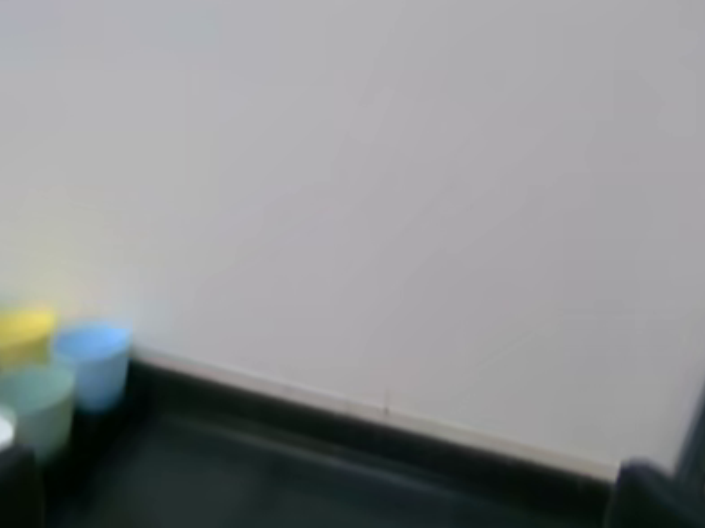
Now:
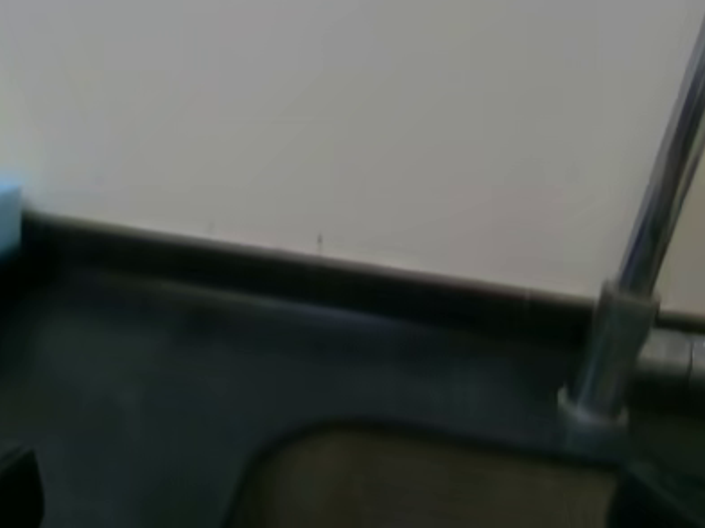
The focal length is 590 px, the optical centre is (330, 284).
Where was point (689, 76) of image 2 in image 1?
out of view
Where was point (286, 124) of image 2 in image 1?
[360, 307]
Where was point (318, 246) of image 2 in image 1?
[383, 412]
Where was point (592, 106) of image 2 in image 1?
[643, 317]
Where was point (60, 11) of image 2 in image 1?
[176, 202]
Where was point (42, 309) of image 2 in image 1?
[140, 457]
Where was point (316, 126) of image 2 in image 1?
[387, 311]
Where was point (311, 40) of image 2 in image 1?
[386, 241]
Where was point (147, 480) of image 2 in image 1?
out of view
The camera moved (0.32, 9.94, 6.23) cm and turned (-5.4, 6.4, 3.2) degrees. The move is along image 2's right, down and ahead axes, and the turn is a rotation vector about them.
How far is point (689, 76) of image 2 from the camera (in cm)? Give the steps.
Same point in image 1: out of view, so can't triangulate
Depth ≈ 33.7 cm
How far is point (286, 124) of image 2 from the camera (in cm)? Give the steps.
Same point in image 1: (360, 307)
Lens distortion: small
Corrected for the turn = (360, 307) rotated by (5.4, -6.4, -3.2) degrees = (294, 251)
Parallax in y = 251 − 124 = 127 px
Pixels from centre = 251 − 284 = -33 px
Depth = (focal length × move down − pixels from centre × move ahead) ÷ parallax = (590 × 9.94 − (-33) × 6.23) ÷ 127 = (5864.6 − (-205.59)) ÷ 127 = 6070.19 ÷ 127 = 47.8 cm
